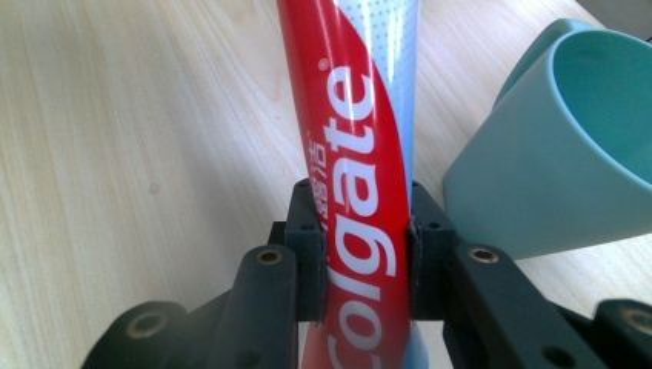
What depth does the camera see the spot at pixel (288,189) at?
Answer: Approximately 19.5 cm
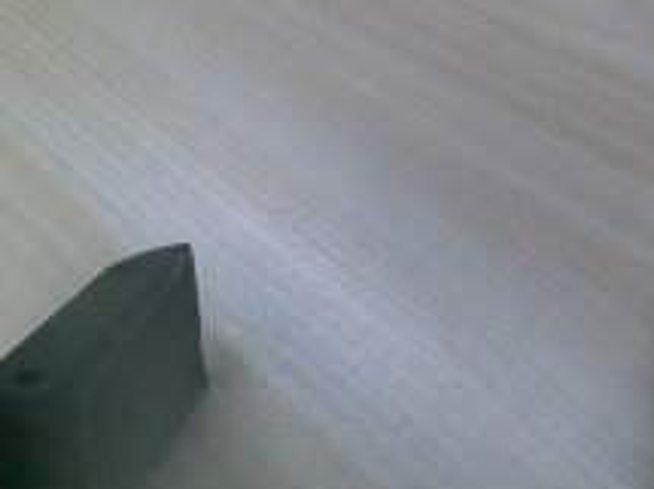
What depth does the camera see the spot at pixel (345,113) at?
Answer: Approximately 12.7 cm
